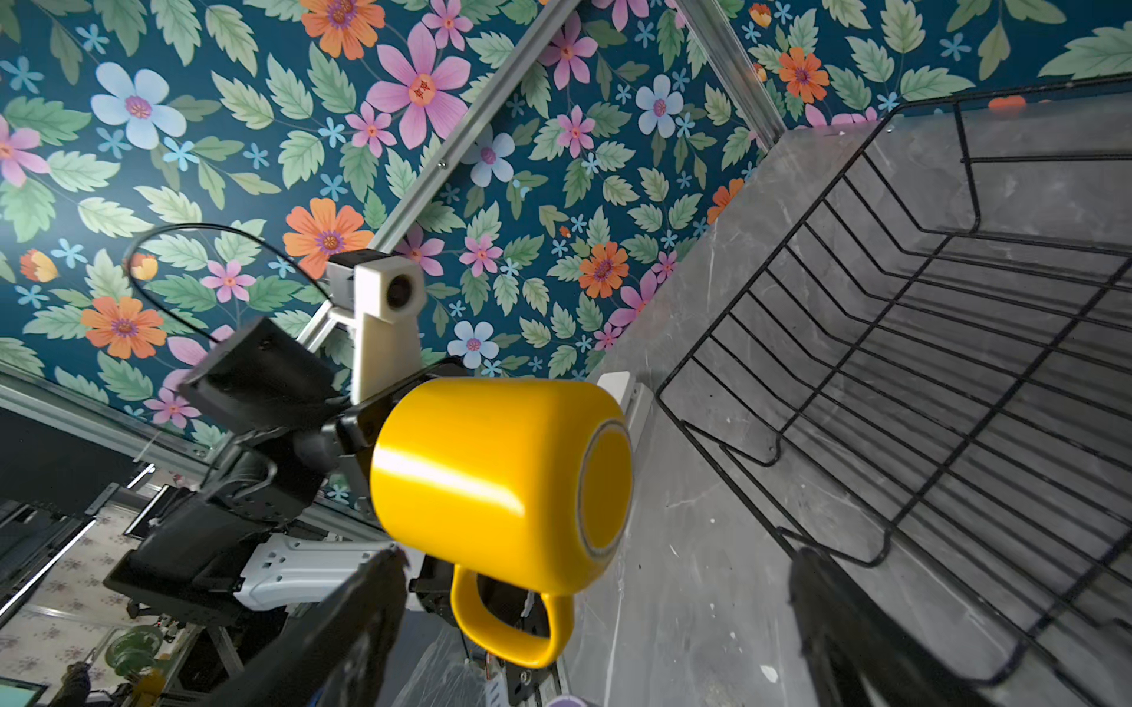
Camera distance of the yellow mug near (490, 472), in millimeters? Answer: 143
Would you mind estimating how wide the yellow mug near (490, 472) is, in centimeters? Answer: 10.6
